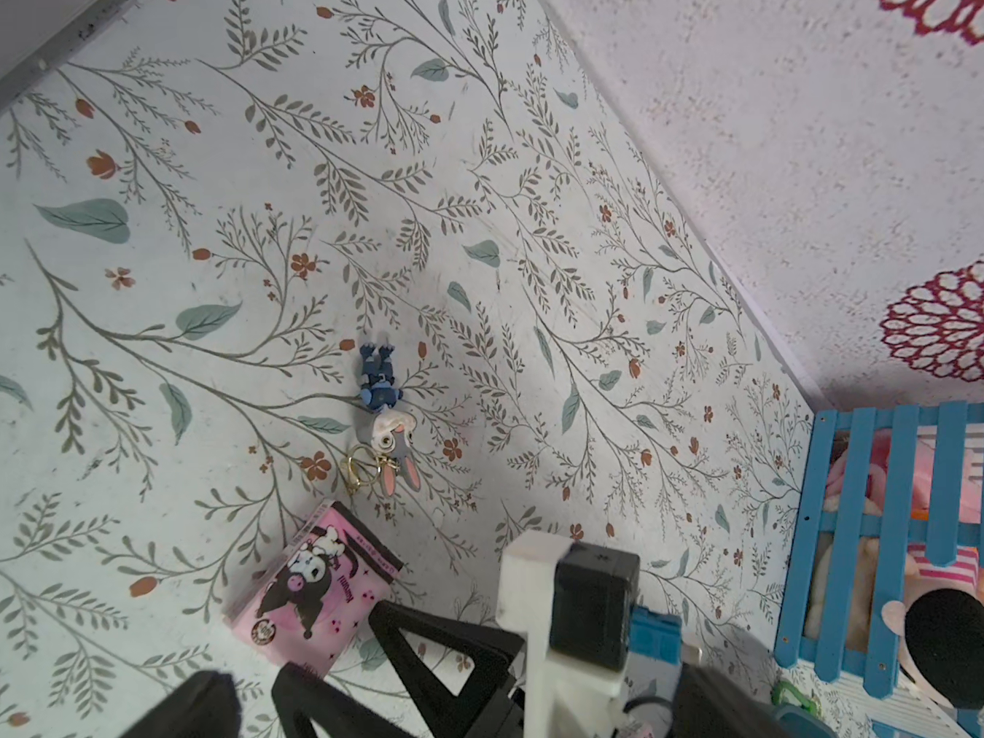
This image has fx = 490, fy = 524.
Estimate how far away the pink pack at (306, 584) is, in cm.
24.7
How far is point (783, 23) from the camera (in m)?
0.378
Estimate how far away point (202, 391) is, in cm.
23.7
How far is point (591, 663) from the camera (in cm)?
17.0
